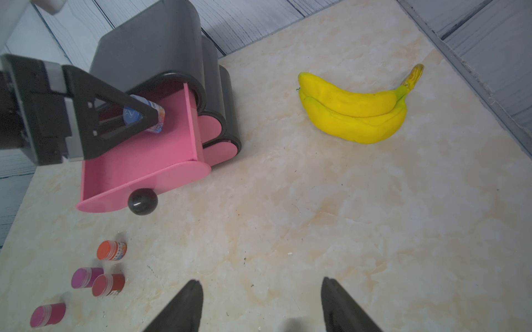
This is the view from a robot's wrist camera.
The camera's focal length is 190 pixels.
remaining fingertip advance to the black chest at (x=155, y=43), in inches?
8.6 in
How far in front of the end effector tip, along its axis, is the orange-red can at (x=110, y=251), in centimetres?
17.9 cm
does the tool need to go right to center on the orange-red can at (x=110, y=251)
no
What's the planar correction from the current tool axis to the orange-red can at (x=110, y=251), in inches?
10.9 in to the left and 7.0 in down
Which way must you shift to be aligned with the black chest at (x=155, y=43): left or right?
left
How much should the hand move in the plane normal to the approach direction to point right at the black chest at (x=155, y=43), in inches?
5.4 in to the left and 4.8 in up
